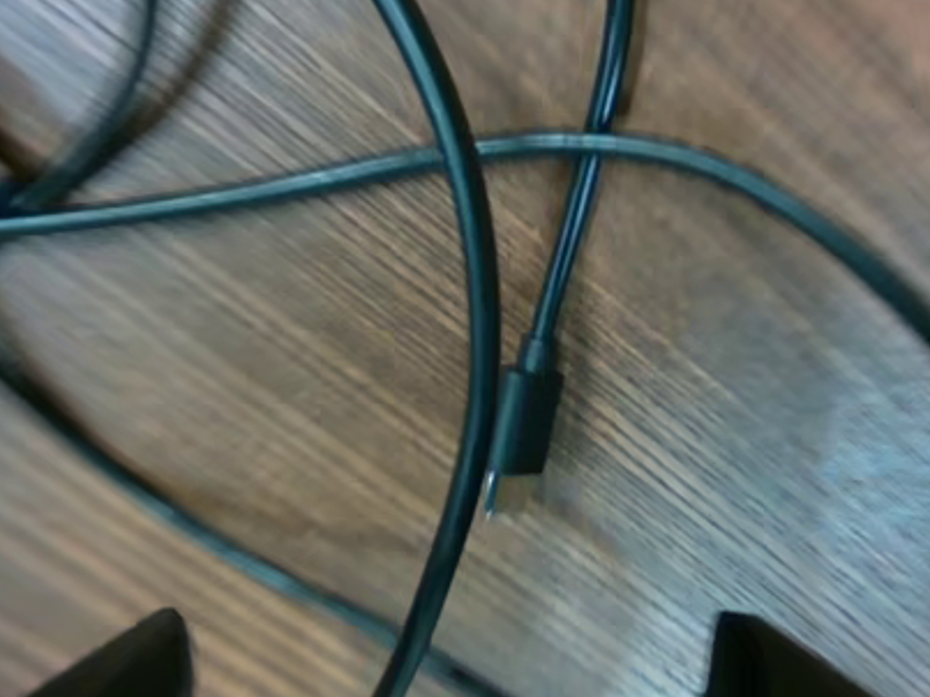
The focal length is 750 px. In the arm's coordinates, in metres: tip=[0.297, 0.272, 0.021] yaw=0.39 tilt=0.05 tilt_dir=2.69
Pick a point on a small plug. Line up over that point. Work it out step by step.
Small plug: pixel (531, 379)
Going straight down, the gripper lands at: (468, 510)
Error right in the picture: about 0.009 m
Error up in the picture: about 0.025 m
Picture right, in the arm's axes = (cos(yaw), sin(yaw)) = (cos(0.39), sin(0.39)) = (0.925, 0.380)
Picture up, in the arm's axes = (-sin(yaw), cos(yaw)) = (-0.380, 0.925)
Move = error right * picture right + error up * picture up = 0.009 * (0.925, 0.380) + 0.025 * (-0.380, 0.925) = (-0.001, 0.027) m
Target = tip + move = (0.297, 0.272) + (-0.001, 0.027) = (0.296, 0.299) m
Distance to move = sqrt((-0.001)^2 + 0.027^2) = 0.027 m
Lined up before the move (within 0.02 m)? 0.027 >= 0.02, so no
